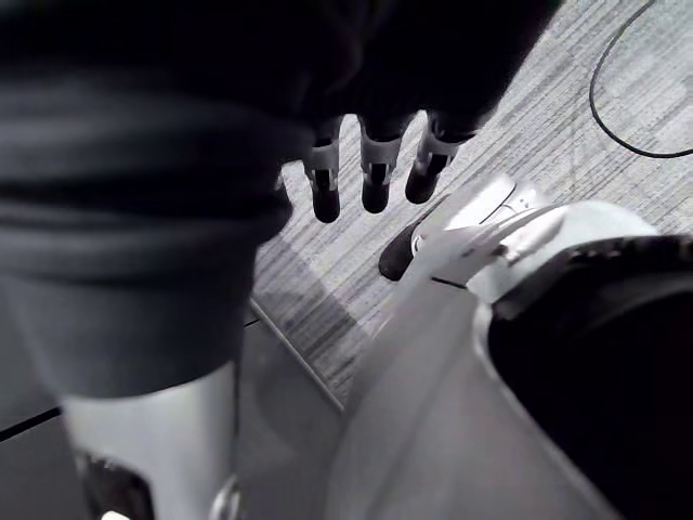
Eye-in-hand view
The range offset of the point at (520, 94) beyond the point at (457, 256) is 13.7 inches.
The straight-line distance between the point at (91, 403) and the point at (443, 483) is 3.2 inches.
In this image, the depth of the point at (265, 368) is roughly 13.9 inches.
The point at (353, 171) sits 23.7 inches from the camera.
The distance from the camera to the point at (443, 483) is 3.3 inches.
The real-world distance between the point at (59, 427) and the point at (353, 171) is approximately 21.1 inches.
